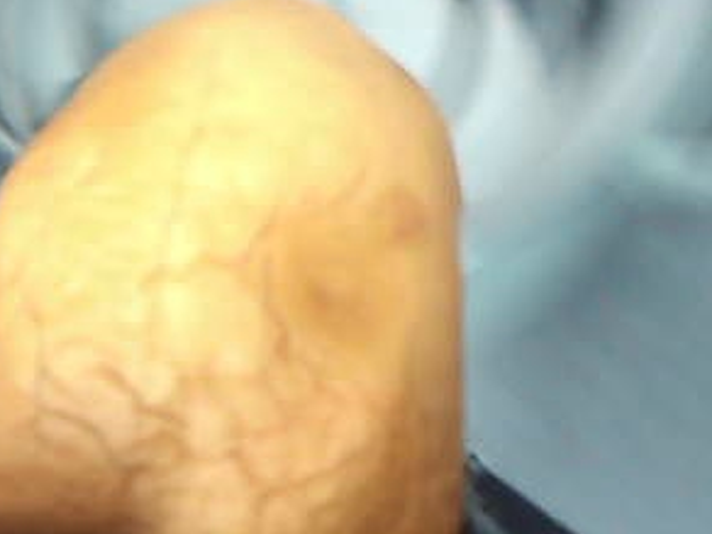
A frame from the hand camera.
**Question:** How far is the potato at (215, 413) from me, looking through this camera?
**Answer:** Its depth is about 8.9 cm.

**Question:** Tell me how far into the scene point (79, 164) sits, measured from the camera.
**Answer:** Somewhere near 9.8 cm.

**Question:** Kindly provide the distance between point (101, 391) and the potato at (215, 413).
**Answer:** Somewhere around 1.0 cm.

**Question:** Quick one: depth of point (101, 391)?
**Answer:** 8.9 cm.

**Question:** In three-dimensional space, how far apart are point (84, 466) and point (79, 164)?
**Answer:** Roughly 2.7 cm.

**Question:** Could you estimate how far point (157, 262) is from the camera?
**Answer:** Somewhere near 9.1 cm.

